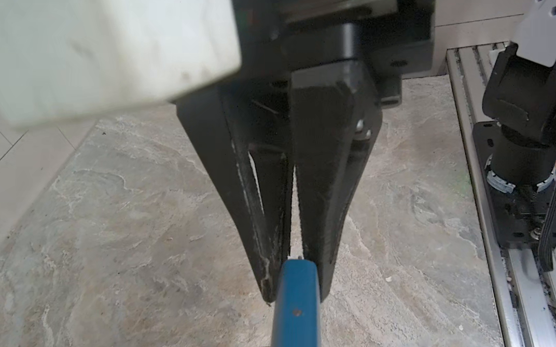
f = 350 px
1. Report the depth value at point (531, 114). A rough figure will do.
33 cm
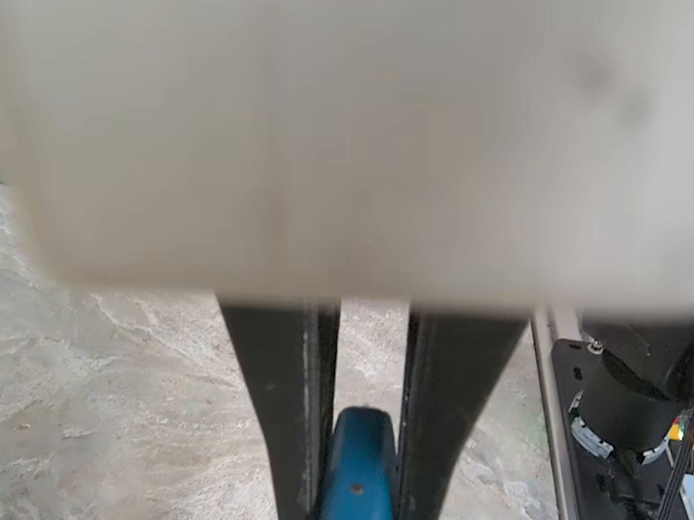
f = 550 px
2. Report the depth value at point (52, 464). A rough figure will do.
38 cm
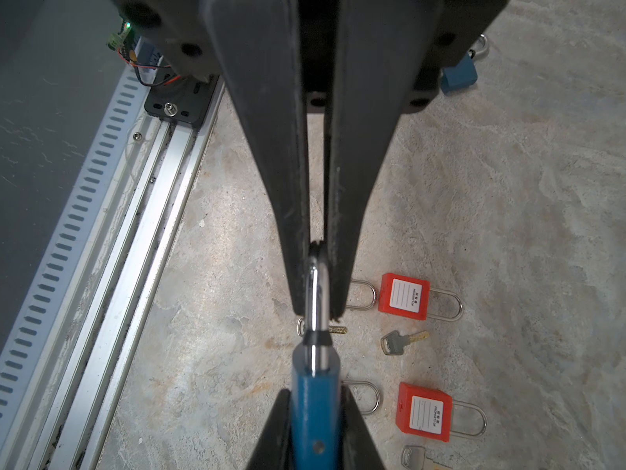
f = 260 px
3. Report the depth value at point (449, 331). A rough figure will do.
28 cm
